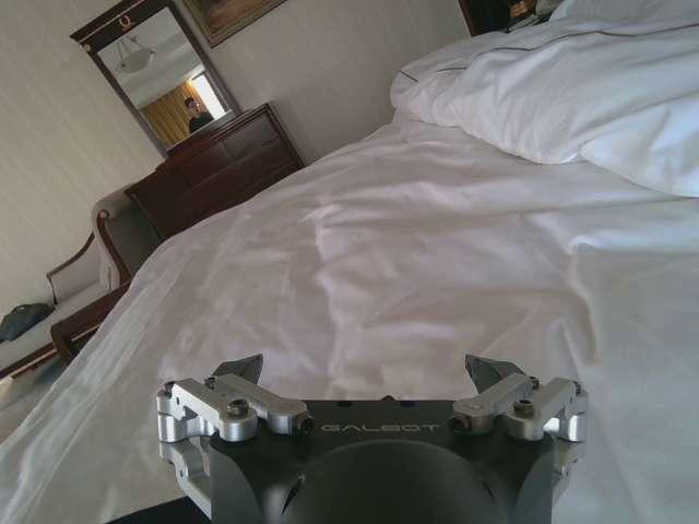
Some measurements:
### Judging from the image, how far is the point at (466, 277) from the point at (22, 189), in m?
The direct distance between the point at (466, 277) and the point at (22, 189) works out to 3.91 metres.

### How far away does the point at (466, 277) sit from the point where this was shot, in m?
Relative to the camera, the point at (466, 277) sits at a depth of 0.46 metres.

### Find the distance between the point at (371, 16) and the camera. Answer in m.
Measured from the camera, the point at (371, 16) is 3.10 metres away.

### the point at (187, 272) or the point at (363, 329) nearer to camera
In the depth comparison of the point at (187, 272) and the point at (363, 329), the closer one is the point at (363, 329).

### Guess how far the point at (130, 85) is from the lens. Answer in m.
Looking through the camera, the point at (130, 85) is about 3.06 metres away.

